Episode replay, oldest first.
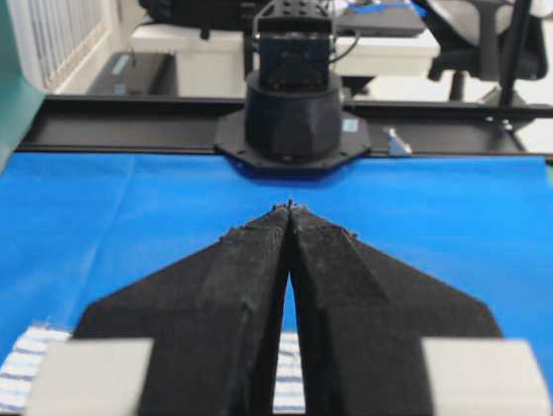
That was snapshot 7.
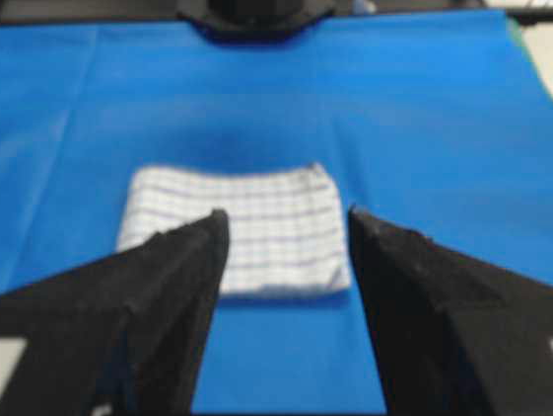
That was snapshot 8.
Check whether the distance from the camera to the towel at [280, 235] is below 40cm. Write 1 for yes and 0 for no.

0

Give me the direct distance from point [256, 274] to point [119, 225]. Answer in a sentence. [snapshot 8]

The distance from point [256, 274] to point [119, 225] is 13.6cm.

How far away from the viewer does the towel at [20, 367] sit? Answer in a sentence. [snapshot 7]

The image puts the towel at [20, 367] at a depth of 50.4cm.

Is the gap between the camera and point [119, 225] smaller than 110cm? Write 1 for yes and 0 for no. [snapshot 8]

1

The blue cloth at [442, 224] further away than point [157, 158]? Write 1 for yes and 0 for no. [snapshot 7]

0

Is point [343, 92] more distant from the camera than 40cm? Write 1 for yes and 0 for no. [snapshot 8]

1

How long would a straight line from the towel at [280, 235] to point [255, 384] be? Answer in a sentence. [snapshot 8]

The real-world distance between the towel at [280, 235] and point [255, 384] is approximately 13.1cm.

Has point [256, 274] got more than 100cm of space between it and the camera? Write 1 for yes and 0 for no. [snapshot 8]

0

